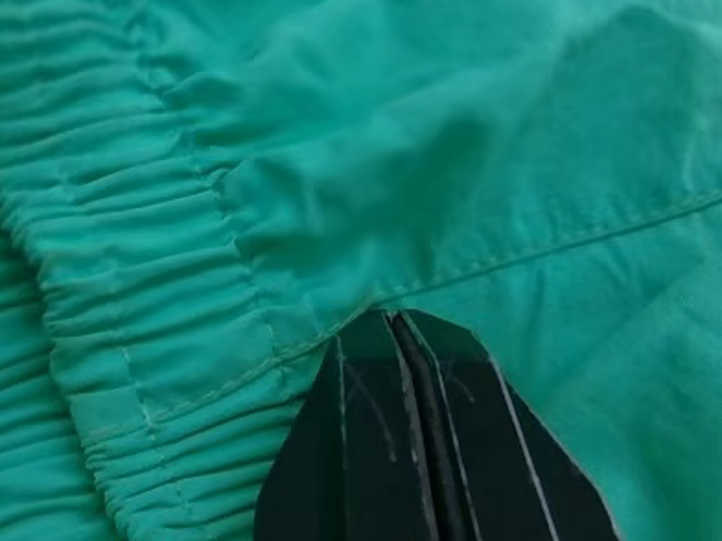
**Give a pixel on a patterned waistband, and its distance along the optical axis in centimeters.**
I can't answer that: there isn't a patterned waistband in the photo.

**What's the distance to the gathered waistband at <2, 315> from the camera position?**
8.3 cm

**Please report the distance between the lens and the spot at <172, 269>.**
8.7 cm

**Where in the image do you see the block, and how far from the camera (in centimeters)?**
I don't see the block anywhere in the frame.

